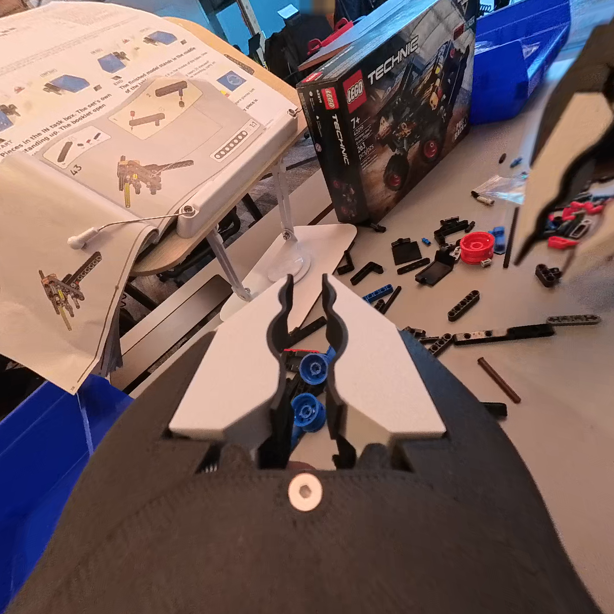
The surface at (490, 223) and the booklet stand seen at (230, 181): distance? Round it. 30cm.
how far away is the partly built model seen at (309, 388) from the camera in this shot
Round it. 27cm.
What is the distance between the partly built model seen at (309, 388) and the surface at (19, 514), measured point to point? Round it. 40cm.
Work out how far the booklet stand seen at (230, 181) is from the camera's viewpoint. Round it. 27cm.
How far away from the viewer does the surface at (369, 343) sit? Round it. 9cm.
